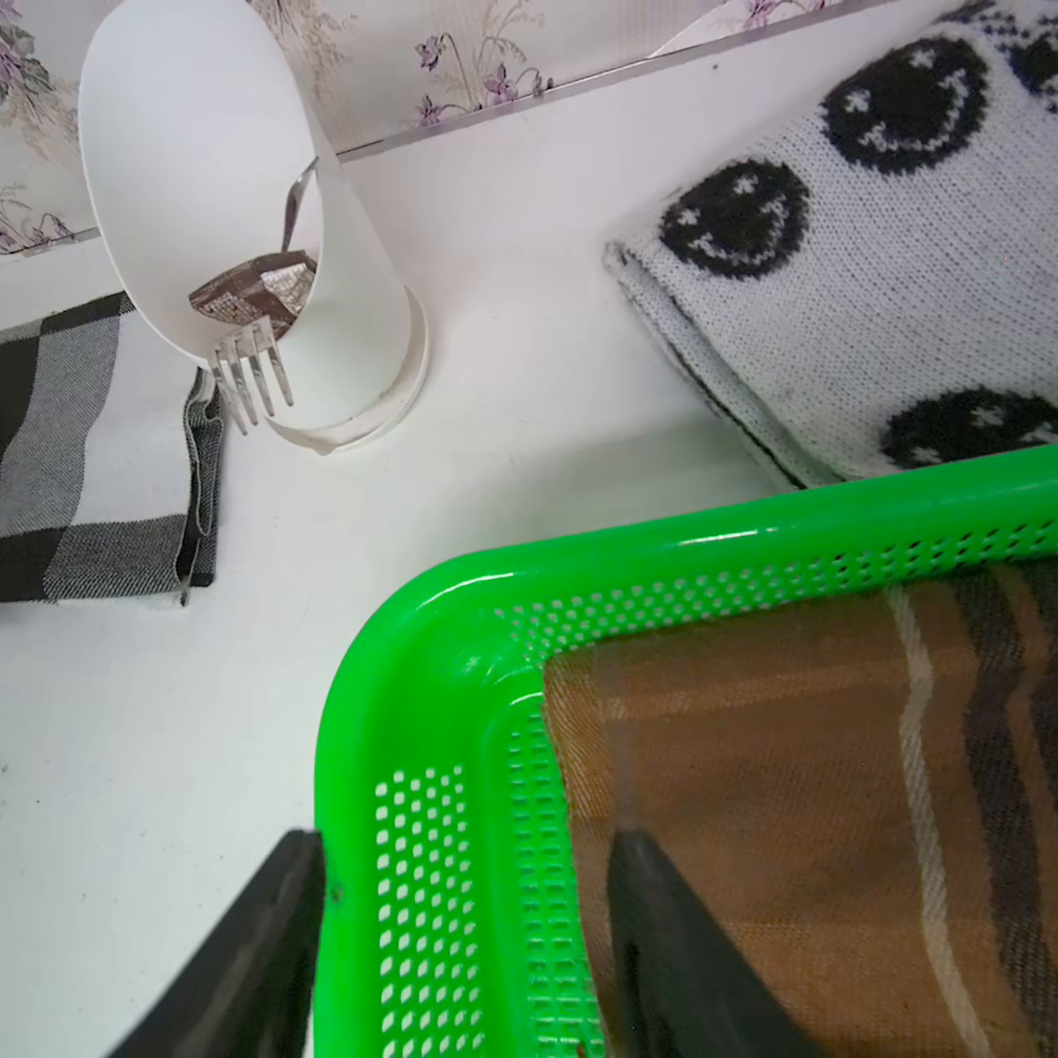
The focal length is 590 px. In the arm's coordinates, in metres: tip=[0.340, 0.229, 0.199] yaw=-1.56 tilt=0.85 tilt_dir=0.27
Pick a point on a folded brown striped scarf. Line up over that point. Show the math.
Folded brown striped scarf: pixel (886, 778)
Spot straight below the gripper: (569, 801)
Gap right in the image ≈ 0.114 m
Gap up in the image ≈ 0.010 m
Image right, in the arm's axes = (cos(yaw), sin(yaw)) = (cos(-1.56), sin(-1.56)) = (0.011, -1.000)
Image up, in the arm's axes = (-sin(yaw), cos(yaw)) = (1.000, 0.011)
Move = gap right · image right + gap up · image up = 0.114 · (0.011, -1.000) + 0.010 · (1.000, 0.011) = (0.011, -0.114) m
New position = tip + move = (0.340, 0.229) + (0.011, -0.114) = (0.351, 0.115) m
Length of the move = √(0.011² + (-0.114)²) = 0.115 m
Lined up to begin with (within 0.02 m)? 0.115 ≥ 0.02, so no
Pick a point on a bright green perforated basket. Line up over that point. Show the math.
Bright green perforated basket: pixel (610, 567)
Spot straight below the gripper: (569, 801)
Gap right in the image ≈ 0.025 m
Gap up in the image ≈ 0.076 m
Image right, in the arm's axes = (cos(yaw), sin(yaw)) = (cos(-1.56), sin(-1.56)) = (0.011, -1.000)
Image up, in the arm's axes = (-sin(yaw), cos(yaw)) = (1.000, 0.011)
Move = gap right · image right + gap up · image up = 0.025 · (0.011, -1.000) + 0.076 · (1.000, 0.011) = (0.076, -0.024) m
New position = tip + move = (0.340, 0.229) + (0.076, -0.024) = (0.416, 0.205) m
Length of the move = √(0.076² + (-0.024)²) = 0.080 m
Lined up to begin with (within 0.02 m)? 0.080 ≥ 0.02, so no
